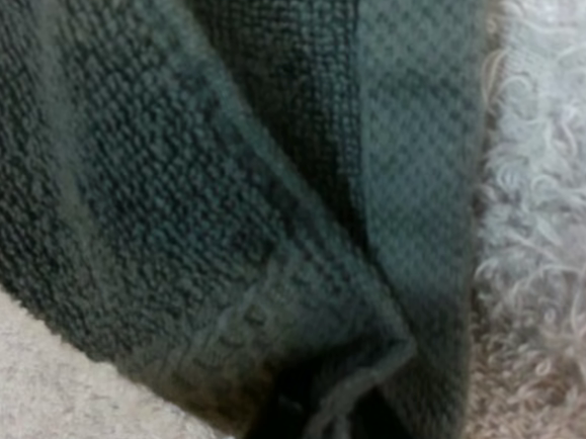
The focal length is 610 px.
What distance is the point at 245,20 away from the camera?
123mm

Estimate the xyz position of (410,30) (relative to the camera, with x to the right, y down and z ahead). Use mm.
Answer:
(21, -34, 111)

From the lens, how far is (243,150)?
0.408ft

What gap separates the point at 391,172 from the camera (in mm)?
116

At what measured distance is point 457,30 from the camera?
10.8 cm

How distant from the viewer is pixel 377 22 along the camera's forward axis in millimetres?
113

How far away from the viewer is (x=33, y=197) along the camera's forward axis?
0.154 meters

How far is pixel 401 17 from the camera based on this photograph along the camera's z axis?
0.112 m

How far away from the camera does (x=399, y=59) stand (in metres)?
0.112

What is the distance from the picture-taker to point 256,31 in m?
0.122
